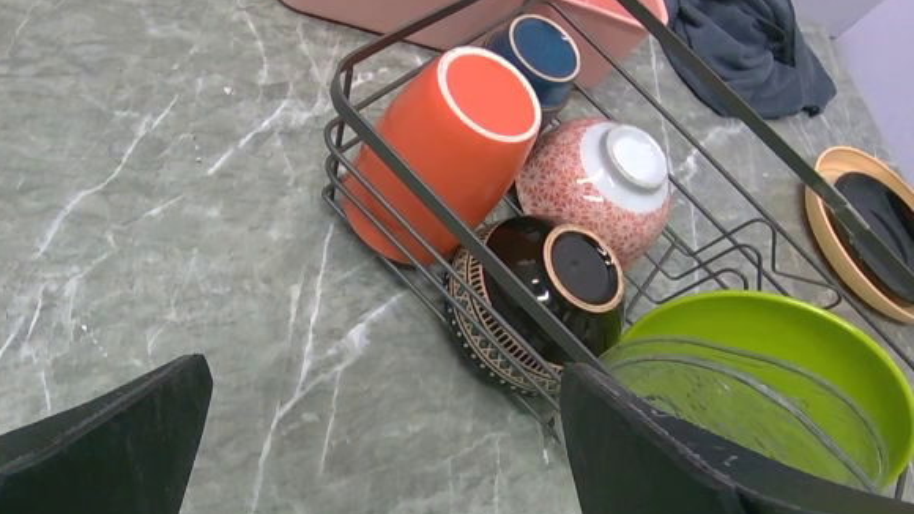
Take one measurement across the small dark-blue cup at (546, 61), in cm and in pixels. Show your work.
Physical size ≈ 5.3 cm
Endpoints: (511, 22), (571, 89)
Size in the image = √((571 − 511)² + (89 − 22)²) = 90 px
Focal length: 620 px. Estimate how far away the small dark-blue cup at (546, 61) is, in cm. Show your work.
Depth = focal length × physical size / size in the image = 620 × 5.3 / 90 = 36.5 cm
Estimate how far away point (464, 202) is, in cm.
31.1
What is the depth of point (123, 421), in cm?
10.5
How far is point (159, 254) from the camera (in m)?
0.335
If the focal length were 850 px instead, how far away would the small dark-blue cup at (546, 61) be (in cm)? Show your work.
Depth = focal length × physical size / size in the image = 850 × 5.3 / 90 = 50.1 cm
